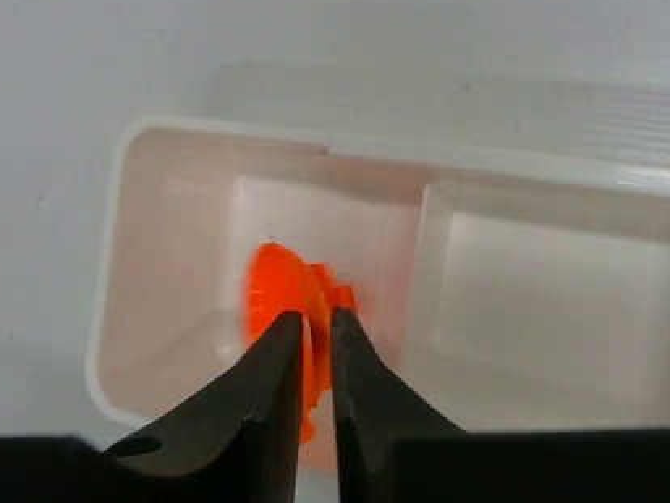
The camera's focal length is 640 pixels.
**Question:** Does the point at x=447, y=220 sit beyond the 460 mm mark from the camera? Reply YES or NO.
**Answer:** NO

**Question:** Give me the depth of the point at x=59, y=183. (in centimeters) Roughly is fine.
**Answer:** 29 cm

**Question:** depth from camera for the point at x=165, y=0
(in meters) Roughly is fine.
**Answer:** 0.27 m

